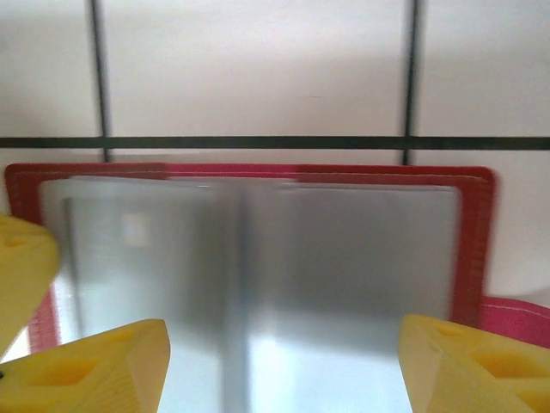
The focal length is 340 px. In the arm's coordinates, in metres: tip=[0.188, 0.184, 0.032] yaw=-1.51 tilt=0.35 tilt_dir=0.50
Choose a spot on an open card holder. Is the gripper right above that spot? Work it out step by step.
Open card holder: at (326, 258)
Spot straight below the gripper: (290, 307)
Gap right in the image ≈ 0.012 m
Gap up in the image ≈ 0.016 m
Image right, in the arm's axes = (cos(yaw), sin(yaw)) = (cos(-1.51), sin(-1.51)) = (0.061, -0.998)
Image up, in the arm's axes = (-sin(yaw), cos(yaw)) = (0.998, 0.061)
Move = gap right × image right + gap up × image up = 0.012 × (0.061, -0.998) + 0.016 × (0.998, 0.061) = (0.017, -0.011) m
Goal = tip + move = (0.188, 0.184) + (0.017, -0.011) = (0.205, 0.173) m
Distance to move = √(0.017² + (-0.011)²) = 0.02025 m
Lined up (within 0.02 m)? 0.02025 ≥ 0.02, so no
